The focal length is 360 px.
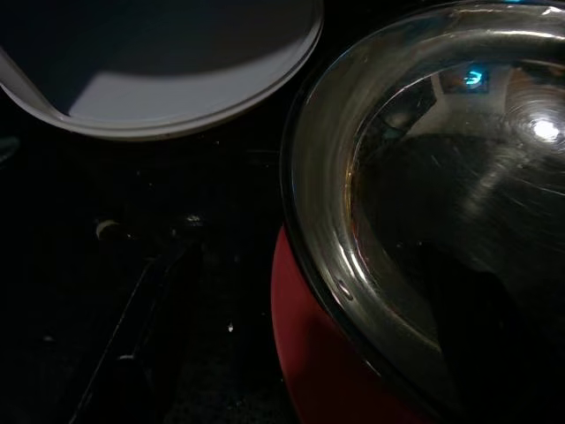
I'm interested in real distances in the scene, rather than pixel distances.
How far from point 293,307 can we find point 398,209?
0.058 meters

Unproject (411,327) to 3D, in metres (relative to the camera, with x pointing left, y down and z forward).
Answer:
(-0.041, 0.038, 0.114)

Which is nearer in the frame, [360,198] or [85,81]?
[360,198]

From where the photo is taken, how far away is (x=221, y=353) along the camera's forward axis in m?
0.144

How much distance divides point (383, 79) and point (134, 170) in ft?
0.458

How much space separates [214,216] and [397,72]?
0.359ft

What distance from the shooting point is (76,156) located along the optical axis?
0.207 metres

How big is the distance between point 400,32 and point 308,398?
5.78 inches

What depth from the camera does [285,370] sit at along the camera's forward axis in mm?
128

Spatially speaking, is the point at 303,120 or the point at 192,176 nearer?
the point at 303,120

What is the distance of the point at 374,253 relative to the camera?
5.20 inches

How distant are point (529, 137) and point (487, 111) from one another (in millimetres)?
21

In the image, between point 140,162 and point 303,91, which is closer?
point 303,91

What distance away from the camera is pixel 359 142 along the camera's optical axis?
0.496 ft

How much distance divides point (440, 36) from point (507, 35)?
0.095ft

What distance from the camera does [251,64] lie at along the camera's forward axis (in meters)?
0.238

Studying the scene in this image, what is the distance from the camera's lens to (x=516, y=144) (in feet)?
0.514

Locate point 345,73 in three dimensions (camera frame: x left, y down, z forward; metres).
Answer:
(-0.025, -0.055, 0.148)

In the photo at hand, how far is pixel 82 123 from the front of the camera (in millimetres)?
202

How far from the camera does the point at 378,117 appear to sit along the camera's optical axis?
155 mm

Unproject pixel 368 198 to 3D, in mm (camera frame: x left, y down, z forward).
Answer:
(-33, -4, 144)
